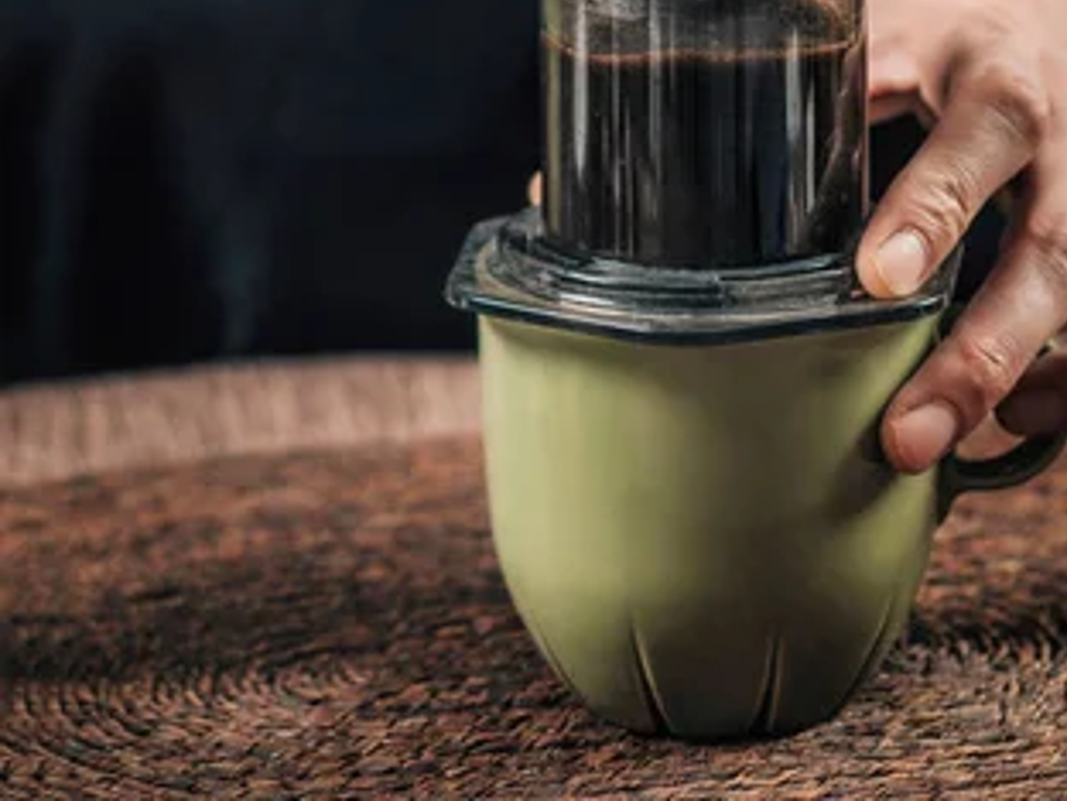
Operator: What is the length of the green ceramic mug seen at (713, 518) at its widest or tallest, whichever is longer?
a. 2.5 inches
b. 4.3 inches
Robot: b
Operator: How wide is the green ceramic mug seen at (713, 518), for grasping purposes?
a. 3.0 inches
b. 1.6 inches
Robot: a
